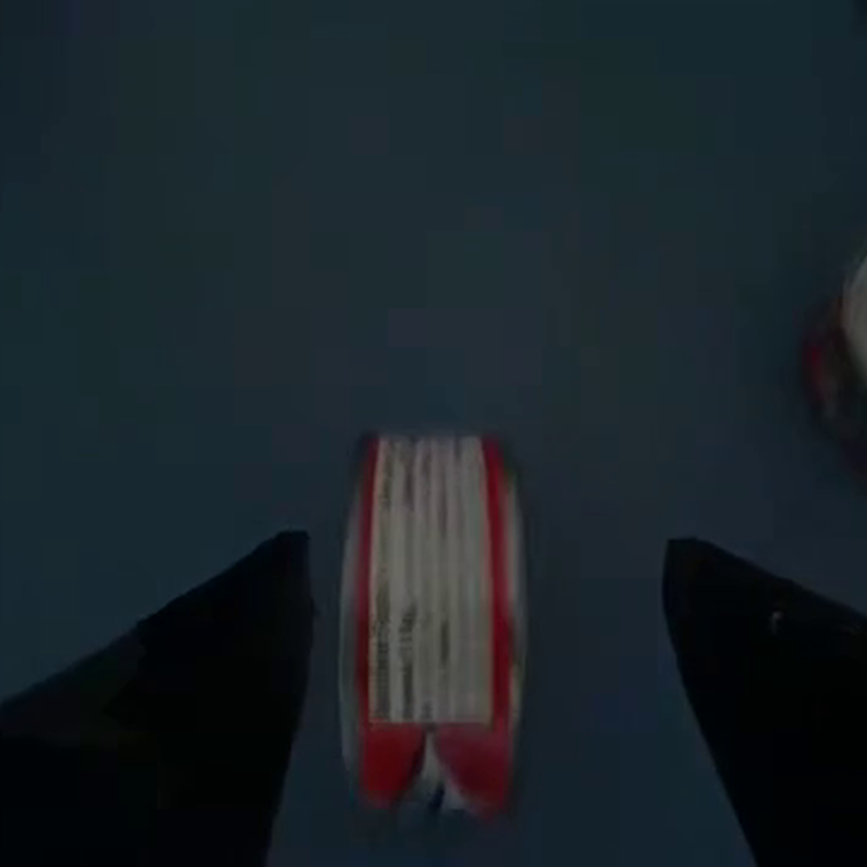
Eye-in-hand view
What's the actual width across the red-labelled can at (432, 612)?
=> 3.3 cm.
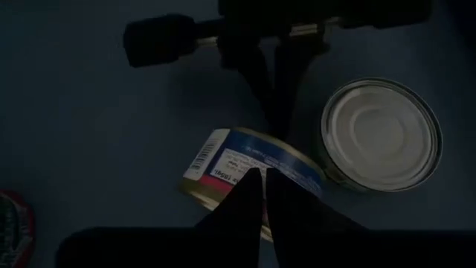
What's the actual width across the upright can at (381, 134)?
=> 8.7 cm.
